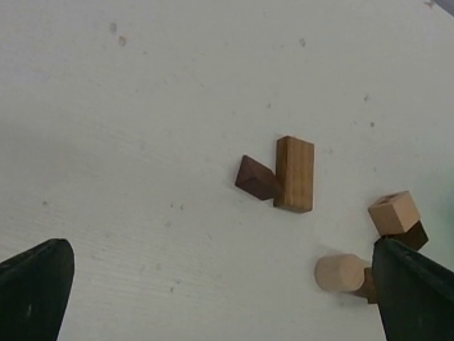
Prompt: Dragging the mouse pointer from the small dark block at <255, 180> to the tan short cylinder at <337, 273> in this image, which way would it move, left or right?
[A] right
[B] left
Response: [A] right

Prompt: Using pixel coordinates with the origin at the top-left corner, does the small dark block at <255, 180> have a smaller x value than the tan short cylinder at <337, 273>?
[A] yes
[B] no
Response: [A] yes

